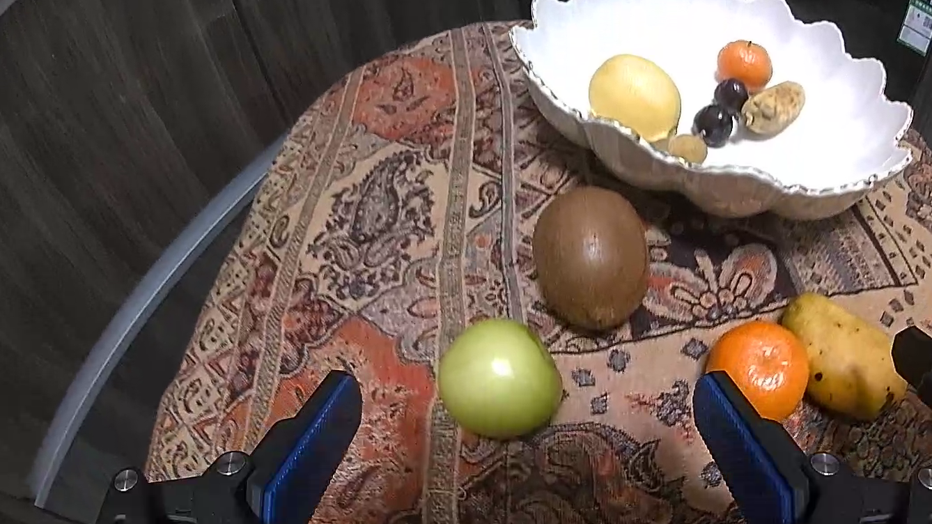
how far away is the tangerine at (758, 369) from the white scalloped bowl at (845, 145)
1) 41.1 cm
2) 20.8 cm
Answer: 2)
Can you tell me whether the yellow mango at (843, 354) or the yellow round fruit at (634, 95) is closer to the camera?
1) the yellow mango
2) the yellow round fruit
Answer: 1)
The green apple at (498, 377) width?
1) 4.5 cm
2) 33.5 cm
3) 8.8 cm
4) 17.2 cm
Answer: 1)
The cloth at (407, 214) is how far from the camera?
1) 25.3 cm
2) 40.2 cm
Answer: 1)
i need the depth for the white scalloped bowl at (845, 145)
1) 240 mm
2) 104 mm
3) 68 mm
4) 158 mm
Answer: 1)
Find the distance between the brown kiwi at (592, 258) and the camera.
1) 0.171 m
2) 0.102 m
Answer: 1)
